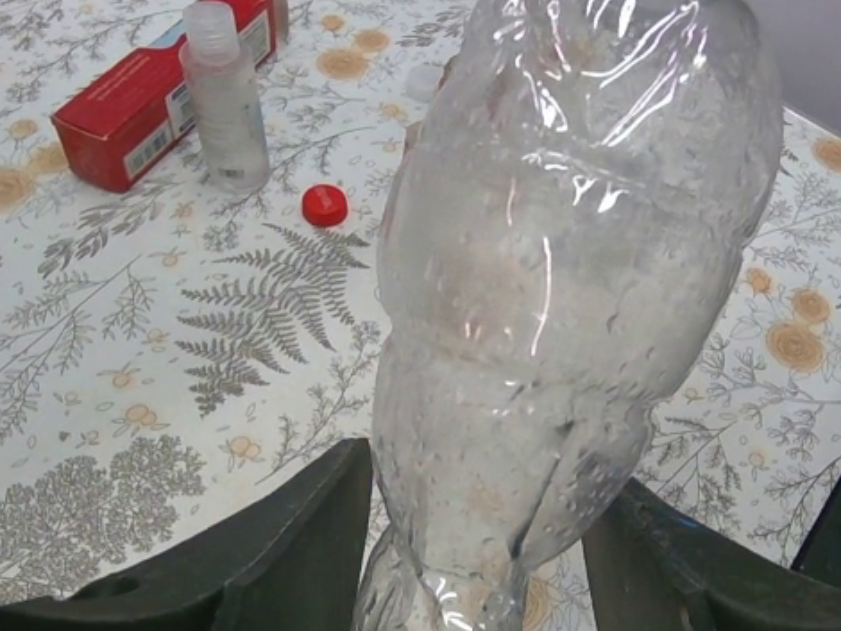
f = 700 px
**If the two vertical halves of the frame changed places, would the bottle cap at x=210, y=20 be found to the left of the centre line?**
no

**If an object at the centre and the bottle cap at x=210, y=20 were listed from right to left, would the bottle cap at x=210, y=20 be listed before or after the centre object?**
after

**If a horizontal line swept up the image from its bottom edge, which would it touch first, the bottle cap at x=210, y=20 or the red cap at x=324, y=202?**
the red cap

